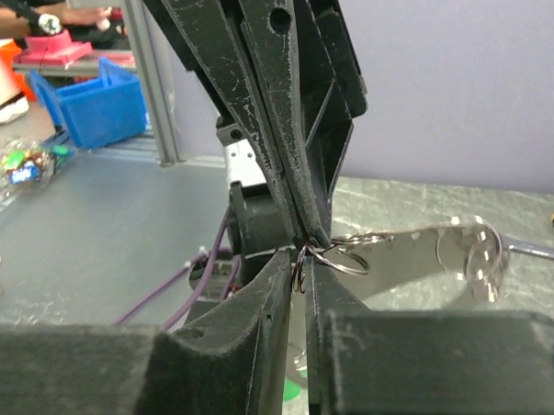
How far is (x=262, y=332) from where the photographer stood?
7.5 cm

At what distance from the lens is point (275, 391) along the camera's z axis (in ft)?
0.291

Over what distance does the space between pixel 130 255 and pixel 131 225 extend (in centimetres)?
6.8

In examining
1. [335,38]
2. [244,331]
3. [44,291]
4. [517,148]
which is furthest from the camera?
[517,148]

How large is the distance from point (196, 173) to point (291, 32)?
2.042 feet

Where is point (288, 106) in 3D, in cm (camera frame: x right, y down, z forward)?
(0.4, -3.5, 13.9)

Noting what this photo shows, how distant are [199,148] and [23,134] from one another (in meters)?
2.378

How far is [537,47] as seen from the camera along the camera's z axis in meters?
0.548

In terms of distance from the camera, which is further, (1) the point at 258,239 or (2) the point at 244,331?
(1) the point at 258,239

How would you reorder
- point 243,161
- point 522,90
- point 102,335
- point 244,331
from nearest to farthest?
point 102,335 < point 244,331 < point 243,161 < point 522,90

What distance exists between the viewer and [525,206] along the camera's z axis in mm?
627

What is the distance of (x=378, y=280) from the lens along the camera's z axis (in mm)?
153

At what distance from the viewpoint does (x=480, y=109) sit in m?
0.619

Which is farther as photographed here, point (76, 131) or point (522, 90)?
point (76, 131)

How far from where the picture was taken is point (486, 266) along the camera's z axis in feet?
0.478

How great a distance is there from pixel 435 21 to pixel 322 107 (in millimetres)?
501

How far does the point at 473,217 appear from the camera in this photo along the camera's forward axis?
61.4 cm

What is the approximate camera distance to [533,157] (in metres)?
0.646

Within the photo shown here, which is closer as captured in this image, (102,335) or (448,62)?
(102,335)

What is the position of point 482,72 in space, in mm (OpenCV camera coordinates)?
(317, -209, 585)

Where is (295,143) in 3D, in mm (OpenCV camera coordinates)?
(7, -22, 138)

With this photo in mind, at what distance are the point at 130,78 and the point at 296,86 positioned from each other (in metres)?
0.795

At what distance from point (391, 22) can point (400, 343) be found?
2.069 ft
